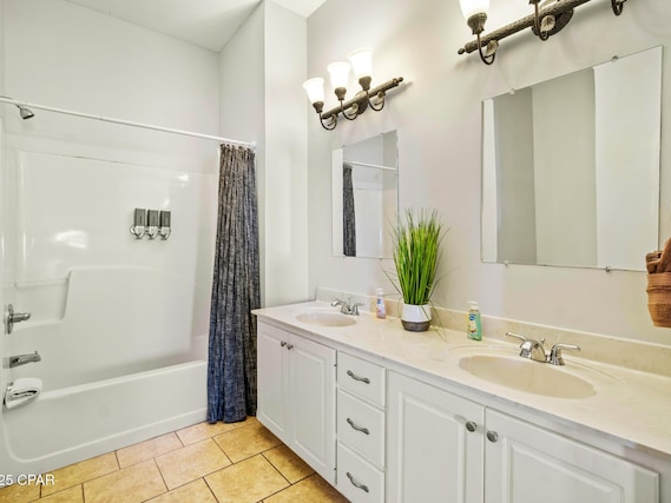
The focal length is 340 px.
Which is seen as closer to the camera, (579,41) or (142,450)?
(579,41)

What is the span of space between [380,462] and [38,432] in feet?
6.06

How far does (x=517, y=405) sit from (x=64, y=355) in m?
2.76

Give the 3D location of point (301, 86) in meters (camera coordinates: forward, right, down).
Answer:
(2.62, -0.26, -1.27)

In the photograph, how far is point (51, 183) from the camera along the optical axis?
2323mm

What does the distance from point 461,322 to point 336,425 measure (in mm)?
746

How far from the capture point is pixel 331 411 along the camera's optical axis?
5.09ft

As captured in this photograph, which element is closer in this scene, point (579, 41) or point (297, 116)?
point (579, 41)

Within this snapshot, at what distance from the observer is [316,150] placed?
2.53 metres

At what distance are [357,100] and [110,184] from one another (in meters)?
1.89

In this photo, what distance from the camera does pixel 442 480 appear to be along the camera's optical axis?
3.53 ft

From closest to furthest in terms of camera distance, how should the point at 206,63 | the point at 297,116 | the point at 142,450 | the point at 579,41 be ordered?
1. the point at 579,41
2. the point at 142,450
3. the point at 297,116
4. the point at 206,63

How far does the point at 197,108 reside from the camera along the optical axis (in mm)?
3027

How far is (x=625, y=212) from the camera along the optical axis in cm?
111

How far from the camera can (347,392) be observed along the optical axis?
1.47 meters

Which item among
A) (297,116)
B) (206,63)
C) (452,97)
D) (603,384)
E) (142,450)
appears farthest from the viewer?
(206,63)

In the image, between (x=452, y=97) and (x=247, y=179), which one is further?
(x=247, y=179)

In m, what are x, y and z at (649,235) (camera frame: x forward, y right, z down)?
(1.06, 1.01, -0.05)

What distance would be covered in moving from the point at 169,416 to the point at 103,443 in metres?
0.36

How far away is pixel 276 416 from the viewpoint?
76.8 inches

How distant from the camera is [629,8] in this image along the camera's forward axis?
109cm

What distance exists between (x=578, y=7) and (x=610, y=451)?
4.73 ft

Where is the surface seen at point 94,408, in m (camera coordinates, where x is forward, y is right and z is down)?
(2.03, -1.40, 0.91)
